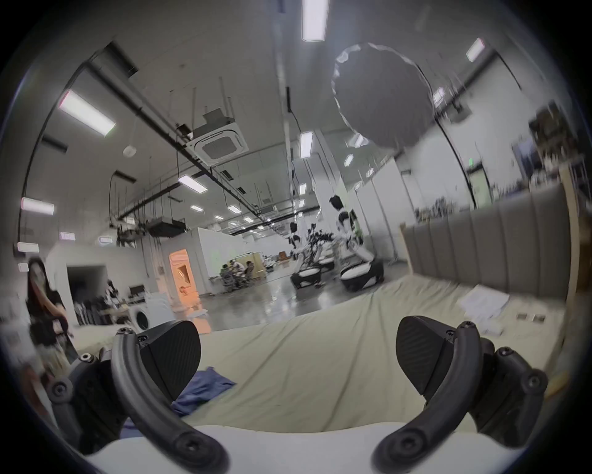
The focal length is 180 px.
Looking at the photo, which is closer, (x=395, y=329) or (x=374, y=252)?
(x=395, y=329)

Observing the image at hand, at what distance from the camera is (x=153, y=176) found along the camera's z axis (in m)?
5.255

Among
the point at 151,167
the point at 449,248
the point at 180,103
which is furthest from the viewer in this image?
the point at 151,167

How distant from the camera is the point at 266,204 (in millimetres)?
9281

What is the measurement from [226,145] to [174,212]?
645.2 cm

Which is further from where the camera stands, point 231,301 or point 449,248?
point 231,301

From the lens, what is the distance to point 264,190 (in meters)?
9.116

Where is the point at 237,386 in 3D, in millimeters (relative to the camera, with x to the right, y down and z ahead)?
(-210, 543, 462)

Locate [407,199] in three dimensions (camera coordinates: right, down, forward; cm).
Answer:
(177.5, -60.0, 239.3)

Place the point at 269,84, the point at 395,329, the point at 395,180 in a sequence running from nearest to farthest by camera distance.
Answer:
the point at 395,329, the point at 395,180, the point at 269,84

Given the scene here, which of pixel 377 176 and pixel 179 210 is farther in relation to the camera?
pixel 179 210

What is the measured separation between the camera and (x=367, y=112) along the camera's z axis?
1.048m

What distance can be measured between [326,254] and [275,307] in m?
3.098

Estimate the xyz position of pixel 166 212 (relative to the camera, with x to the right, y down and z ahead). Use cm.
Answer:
(-636.6, -119.9, 705.3)

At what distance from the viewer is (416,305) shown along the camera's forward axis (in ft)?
2.195

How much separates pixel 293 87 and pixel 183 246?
304.17 inches

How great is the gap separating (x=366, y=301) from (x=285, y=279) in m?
5.546

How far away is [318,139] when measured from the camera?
6.601 m

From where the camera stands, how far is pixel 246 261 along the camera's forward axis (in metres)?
7.711

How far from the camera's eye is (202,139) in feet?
8.663

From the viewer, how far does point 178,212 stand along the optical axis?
7.611 m

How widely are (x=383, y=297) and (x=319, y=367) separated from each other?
635 millimetres

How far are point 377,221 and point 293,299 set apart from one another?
8.360 feet
